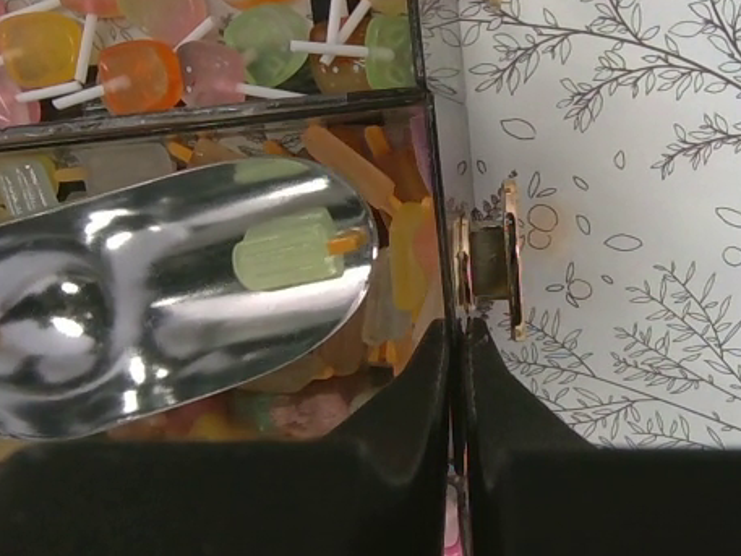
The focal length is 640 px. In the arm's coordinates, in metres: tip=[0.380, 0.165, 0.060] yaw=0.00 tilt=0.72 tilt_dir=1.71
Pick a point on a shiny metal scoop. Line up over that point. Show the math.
Shiny metal scoop: at (104, 310)
Going straight down, the gripper lands at: (478, 291)
Gap right in the picture: about -0.095 m
Gap up in the picture: about 0.001 m
Picture right, in the arm's axes = (cos(yaw), sin(yaw)) = (cos(0.00), sin(0.00)) = (1.000, 0.000)
Picture up, in the arm's axes = (-sin(yaw), cos(yaw)) = (0.000, 1.000)
Move = gap right * picture right + gap up * picture up = -0.095 * (1.000, 0.000) + 0.001 * (0.000, 1.000) = (-0.095, 0.001) m
Target = tip + move = (0.380, 0.165) + (-0.095, 0.001) = (0.285, 0.166) m
Length of the move = sqrt((-0.095)^2 + 0.001^2) = 0.095 m
Already lined up (within 0.02 m)? 0.095 >= 0.02, so no
